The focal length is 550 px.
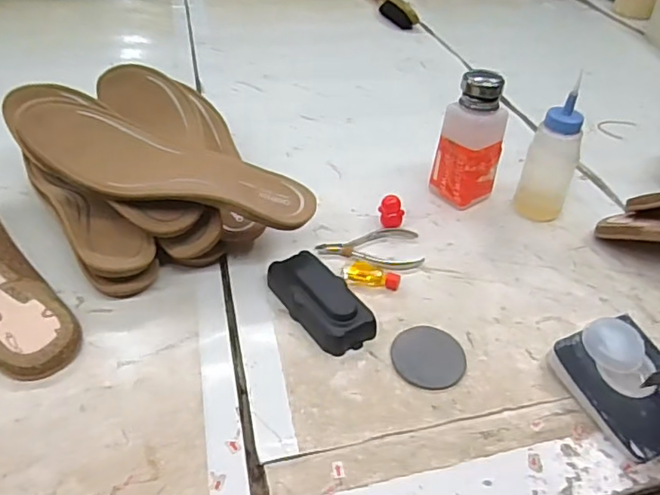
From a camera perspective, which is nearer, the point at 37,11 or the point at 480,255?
the point at 480,255

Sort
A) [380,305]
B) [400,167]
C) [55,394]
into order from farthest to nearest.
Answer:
1. [400,167]
2. [380,305]
3. [55,394]

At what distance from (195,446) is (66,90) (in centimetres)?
39.0

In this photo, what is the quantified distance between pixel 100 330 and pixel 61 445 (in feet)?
0.327

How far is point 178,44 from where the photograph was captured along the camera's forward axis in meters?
0.932

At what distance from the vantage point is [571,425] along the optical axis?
395 millimetres

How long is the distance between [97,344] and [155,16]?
0.808 metres

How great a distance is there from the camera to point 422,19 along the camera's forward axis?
3.326 ft

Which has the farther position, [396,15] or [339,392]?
[396,15]

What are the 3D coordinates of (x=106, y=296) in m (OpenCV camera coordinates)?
(-0.190, 0.042, 0.472)

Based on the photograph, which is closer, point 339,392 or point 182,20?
point 339,392

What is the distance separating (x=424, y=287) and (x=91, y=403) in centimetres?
28.5

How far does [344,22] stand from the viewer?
1.032 meters

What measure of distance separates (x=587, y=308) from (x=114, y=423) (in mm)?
397

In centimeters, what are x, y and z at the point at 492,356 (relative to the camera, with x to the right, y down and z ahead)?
(13.2, 8.8, 44.0)

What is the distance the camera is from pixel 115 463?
360 mm

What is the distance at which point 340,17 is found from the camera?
104.8 centimetres

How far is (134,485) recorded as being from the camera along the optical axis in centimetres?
35.1

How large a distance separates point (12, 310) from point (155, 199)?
13.7 centimetres

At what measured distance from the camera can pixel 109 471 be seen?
1.171ft

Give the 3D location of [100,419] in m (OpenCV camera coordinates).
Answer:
(-0.159, 0.119, 0.385)

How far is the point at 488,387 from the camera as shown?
0.415 metres

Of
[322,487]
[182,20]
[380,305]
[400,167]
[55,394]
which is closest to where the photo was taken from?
[322,487]
